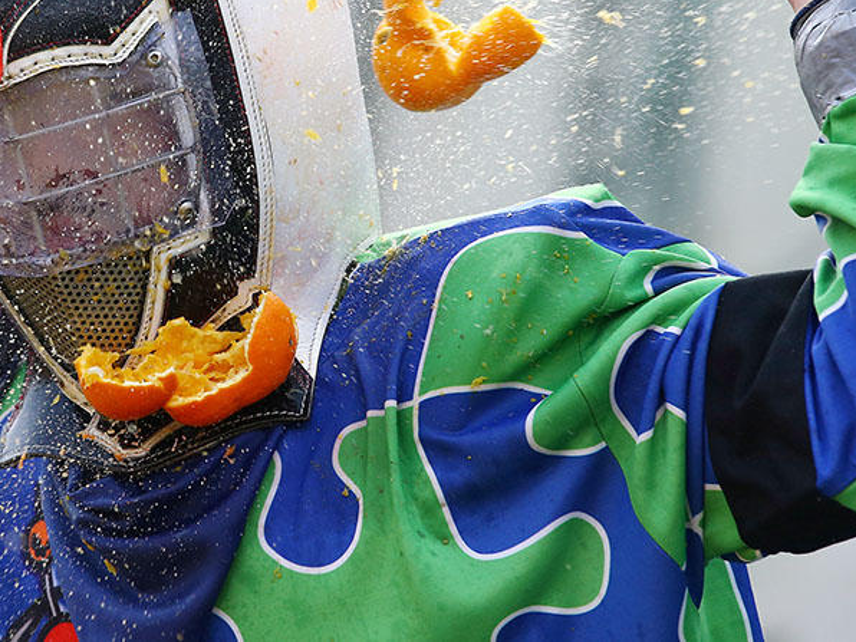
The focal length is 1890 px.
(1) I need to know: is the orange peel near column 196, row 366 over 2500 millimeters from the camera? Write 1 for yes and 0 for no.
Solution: 0
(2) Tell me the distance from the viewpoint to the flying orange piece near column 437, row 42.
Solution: Approximately 1167 millimeters.
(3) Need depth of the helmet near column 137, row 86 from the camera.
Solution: Approximately 1119 millimeters.
